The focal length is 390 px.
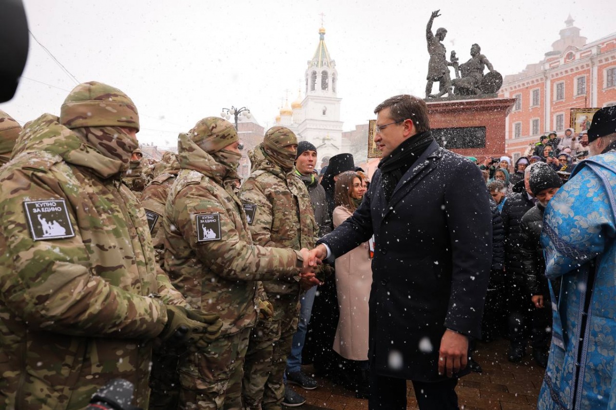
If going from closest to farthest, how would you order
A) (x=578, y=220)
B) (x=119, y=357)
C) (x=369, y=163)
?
(x=119, y=357) < (x=578, y=220) < (x=369, y=163)

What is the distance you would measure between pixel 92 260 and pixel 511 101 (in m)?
12.0

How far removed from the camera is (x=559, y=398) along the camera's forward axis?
209 centimetres

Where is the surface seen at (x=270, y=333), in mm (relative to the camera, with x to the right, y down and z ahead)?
(-297, 1014, 3100)

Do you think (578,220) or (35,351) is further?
(578,220)

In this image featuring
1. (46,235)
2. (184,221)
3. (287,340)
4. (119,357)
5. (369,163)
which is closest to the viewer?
(46,235)

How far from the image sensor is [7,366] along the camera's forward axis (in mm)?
1394

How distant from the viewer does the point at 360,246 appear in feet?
13.1

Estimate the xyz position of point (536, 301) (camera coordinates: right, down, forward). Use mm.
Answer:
(2553, 1085, 4406)

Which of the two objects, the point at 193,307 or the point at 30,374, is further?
the point at 193,307

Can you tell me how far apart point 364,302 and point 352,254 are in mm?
482

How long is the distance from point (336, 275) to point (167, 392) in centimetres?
192

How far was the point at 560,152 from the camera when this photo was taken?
34.2 feet

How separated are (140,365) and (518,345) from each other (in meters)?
4.65

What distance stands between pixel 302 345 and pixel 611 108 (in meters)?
3.36

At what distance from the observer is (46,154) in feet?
4.69

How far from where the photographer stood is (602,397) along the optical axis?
186 cm

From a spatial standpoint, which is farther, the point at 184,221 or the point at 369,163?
the point at 369,163

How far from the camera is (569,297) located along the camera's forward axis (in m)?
2.12

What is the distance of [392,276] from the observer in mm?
2293

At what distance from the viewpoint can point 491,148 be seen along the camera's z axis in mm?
10703

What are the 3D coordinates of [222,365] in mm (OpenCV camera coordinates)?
(-535, 996, 2449)

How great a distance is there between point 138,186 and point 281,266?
3.09 metres
